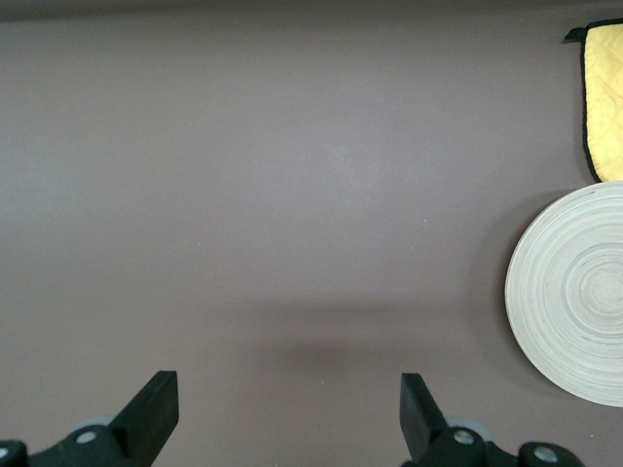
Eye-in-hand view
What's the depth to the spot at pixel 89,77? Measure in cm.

58 cm.

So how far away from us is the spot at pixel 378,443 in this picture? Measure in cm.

56 cm.

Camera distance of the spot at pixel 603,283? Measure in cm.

52 cm.

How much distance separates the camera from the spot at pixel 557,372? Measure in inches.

20 in.

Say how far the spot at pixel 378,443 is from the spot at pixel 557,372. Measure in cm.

27 cm.

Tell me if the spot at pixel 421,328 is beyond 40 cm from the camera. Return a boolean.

True

